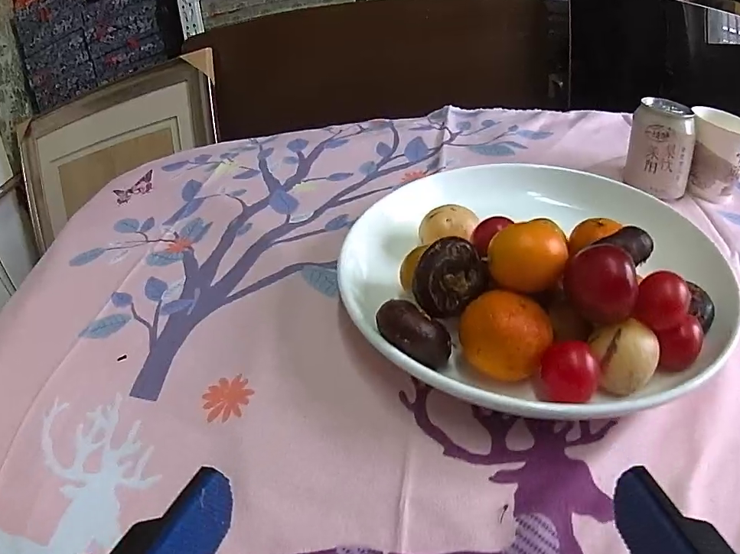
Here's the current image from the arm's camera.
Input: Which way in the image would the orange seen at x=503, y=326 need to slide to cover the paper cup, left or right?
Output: Right
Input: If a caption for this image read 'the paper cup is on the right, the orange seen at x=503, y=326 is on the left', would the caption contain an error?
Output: No
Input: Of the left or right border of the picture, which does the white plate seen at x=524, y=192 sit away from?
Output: Left
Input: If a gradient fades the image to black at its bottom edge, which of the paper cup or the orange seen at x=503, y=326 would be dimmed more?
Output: The orange
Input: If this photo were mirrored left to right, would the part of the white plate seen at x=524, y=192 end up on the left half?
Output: Yes
